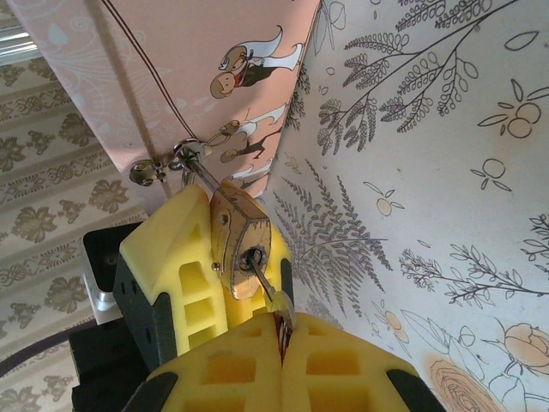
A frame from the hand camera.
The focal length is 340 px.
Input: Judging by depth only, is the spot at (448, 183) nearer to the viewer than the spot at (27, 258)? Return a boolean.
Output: true
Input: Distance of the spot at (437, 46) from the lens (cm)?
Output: 8.7 centimeters
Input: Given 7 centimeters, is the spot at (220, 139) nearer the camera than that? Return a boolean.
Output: false
